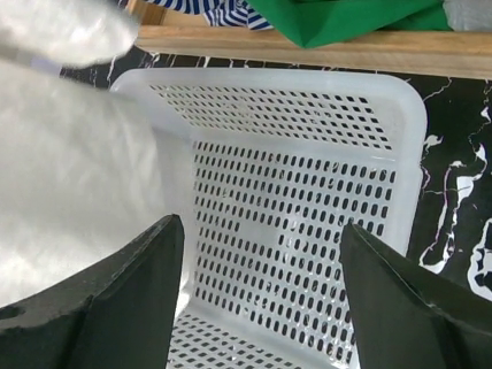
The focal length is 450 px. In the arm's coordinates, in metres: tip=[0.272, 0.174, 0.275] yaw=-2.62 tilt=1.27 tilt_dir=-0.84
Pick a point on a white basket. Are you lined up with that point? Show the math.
White basket: pixel (276, 158)
Where the gripper would land if lowered vertically: (447, 289)
Gap right in the picture ≈ -0.149 m
Gap up in the picture ≈ 0.141 m
Picture right, in the arm's axes = (cos(yaw), sin(yaw)) = (cos(-2.62), sin(-2.62)) = (-0.867, -0.498)
Picture up, in the arm's axes = (-sin(yaw), cos(yaw)) = (0.498, -0.867)
Move = gap right × picture right + gap up × picture up = -0.149 × (-0.867, -0.498) + 0.141 × (0.498, -0.867) = (0.199, -0.048) m
Goal = tip + move = (0.272, 0.174) + (0.199, -0.048) = (0.471, 0.126) m
Length of the move = √(0.199² + (-0.048)²) = 0.205 m
Lined up (within 0.02 m)? 0.205 ≥ 0.02, so no
